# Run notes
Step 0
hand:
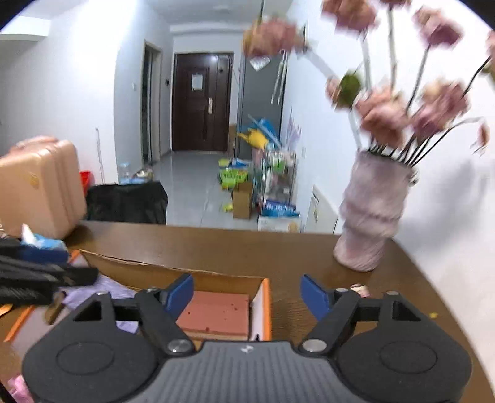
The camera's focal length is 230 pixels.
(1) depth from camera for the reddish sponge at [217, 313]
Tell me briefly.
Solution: Estimated at 30 centimetres.
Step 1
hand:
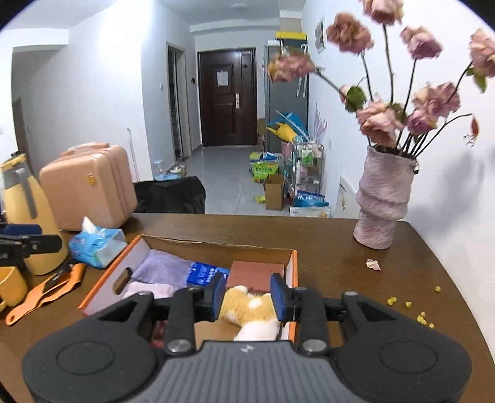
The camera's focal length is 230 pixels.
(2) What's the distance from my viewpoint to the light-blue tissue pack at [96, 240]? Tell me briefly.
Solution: 46 centimetres.
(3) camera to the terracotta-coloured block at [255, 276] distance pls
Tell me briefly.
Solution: I'd estimate 41 centimetres.
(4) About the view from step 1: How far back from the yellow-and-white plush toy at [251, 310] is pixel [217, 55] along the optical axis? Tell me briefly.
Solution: Something like 332 centimetres.
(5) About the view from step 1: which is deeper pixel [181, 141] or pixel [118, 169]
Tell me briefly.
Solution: That would be pixel [181, 141].
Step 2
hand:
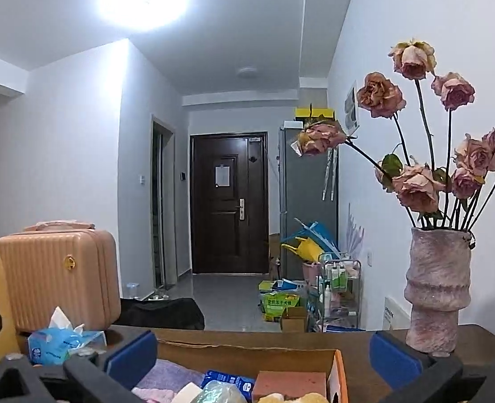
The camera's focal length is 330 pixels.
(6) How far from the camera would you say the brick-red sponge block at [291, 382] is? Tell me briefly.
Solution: Looks like 40 centimetres.
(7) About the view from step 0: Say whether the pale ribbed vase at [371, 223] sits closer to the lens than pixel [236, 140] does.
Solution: yes
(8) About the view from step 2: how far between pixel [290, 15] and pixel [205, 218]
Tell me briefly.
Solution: Somewhere around 320 centimetres.
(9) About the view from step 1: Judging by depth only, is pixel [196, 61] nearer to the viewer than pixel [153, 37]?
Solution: no
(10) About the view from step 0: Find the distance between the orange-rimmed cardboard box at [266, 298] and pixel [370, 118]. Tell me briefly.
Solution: It's about 25 centimetres.
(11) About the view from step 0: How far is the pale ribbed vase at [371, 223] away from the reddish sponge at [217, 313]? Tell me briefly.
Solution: Looks like 31 centimetres.
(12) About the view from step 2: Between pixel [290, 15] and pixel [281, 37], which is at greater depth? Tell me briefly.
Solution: Pixel [281, 37] is farther.
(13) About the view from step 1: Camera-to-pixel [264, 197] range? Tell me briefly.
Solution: I'd estimate 241 centimetres.
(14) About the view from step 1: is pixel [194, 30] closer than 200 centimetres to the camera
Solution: no
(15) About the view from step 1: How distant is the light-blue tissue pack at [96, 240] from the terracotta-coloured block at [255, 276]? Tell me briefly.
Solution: 38 centimetres or so.
